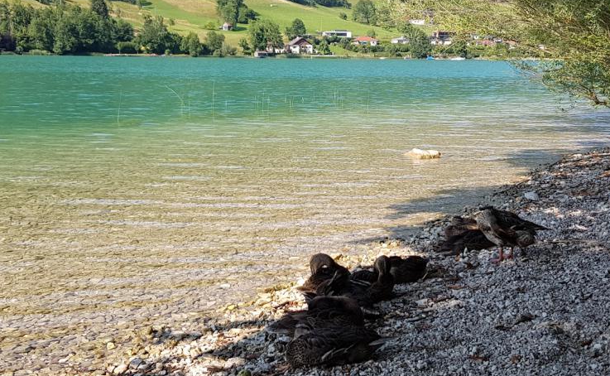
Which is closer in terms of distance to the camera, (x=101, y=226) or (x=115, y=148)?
(x=101, y=226)

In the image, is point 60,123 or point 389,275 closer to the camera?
point 389,275

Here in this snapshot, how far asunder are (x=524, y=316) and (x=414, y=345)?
1.08 meters

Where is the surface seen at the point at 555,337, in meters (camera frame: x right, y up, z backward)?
(2.08, -1.24, -5.63)

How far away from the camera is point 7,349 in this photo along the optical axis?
24.3 feet

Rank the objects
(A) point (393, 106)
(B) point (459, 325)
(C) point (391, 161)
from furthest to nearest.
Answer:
(A) point (393, 106)
(C) point (391, 161)
(B) point (459, 325)

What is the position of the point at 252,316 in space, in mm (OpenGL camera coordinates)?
(-589, -1461, -7810)

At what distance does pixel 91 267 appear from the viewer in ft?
33.9

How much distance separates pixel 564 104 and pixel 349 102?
1358cm

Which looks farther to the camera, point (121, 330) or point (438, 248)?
point (438, 248)

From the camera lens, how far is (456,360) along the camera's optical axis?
5.56 metres

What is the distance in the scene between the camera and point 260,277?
9714mm

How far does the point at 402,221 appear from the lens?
13068 millimetres

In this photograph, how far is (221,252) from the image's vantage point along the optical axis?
11022 mm

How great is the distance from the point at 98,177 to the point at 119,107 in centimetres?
2568

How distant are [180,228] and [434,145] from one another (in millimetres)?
13884

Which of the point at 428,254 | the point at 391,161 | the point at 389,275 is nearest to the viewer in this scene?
the point at 389,275

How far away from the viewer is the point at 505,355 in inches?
216

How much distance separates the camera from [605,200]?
11.0 m

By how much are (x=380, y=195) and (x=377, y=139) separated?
35.6ft

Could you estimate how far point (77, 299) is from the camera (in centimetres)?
897

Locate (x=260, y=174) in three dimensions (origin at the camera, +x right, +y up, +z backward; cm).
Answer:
(-117, 35, -1838)

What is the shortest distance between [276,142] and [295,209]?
11576 mm
